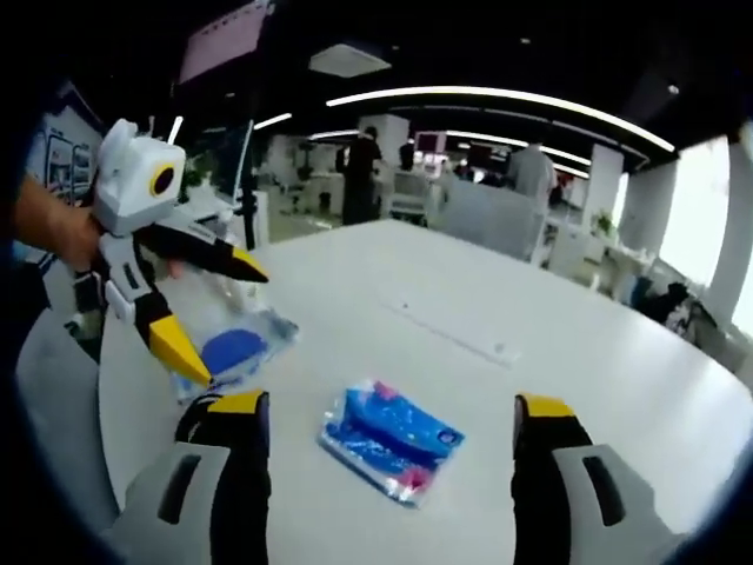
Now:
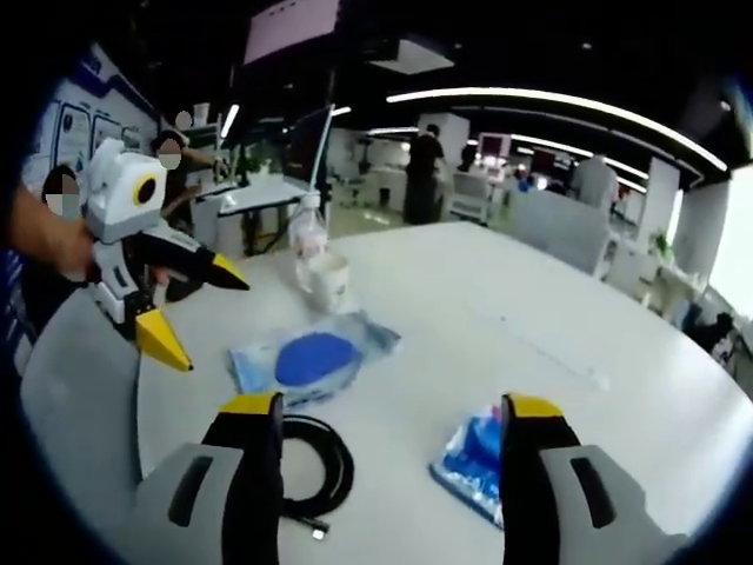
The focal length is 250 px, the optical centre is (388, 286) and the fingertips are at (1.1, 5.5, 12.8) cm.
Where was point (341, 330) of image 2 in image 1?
[253, 325]
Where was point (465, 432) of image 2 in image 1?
[343, 404]
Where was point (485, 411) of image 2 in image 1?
[365, 386]
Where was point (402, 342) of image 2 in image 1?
[300, 332]
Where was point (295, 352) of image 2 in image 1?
[215, 347]
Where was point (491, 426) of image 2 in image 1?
[373, 400]
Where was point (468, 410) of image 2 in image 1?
[350, 385]
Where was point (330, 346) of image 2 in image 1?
[242, 340]
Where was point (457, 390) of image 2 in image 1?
[348, 370]
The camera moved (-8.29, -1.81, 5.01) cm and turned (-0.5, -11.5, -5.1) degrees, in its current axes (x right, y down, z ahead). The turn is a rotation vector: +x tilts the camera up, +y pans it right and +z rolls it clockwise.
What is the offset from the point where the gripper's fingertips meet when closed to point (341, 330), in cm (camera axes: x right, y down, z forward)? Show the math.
Match in image 1: (253, 325)
Lens distortion: too large to triangulate
Depth: about 35.5 cm
Right of the camera = (x - centre x) * depth / focal length = (341 - 388) * 35.5 / 250 = -6.7 cm
Down from the camera = (y - centre y) * depth / focal length = (330 - 286) * 35.5 / 250 = 6.2 cm
From the fingertips = (right, down, depth) - fingertips = (-6.7, 6.2, 35.5) - (1.1, 5.5, 12.8) = (-7.8, 0.7, 22.7) cm
If I closed now, would that point be between the fingertips? no
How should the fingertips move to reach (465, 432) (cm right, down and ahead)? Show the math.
Match in image 1: (343, 404)
Lens distortion: too large to triangulate
Depth: about 20.1 cm
Right of the camera: about 7.4 cm
Down from the camera: about 13.9 cm
From the fingertips = (right, down, depth) - fingertips = (7.4, 13.9, 20.1) - (1.1, 5.5, 12.8) = (6.3, 8.4, 7.3) cm
If I closed now, would that point be between the fingertips? no
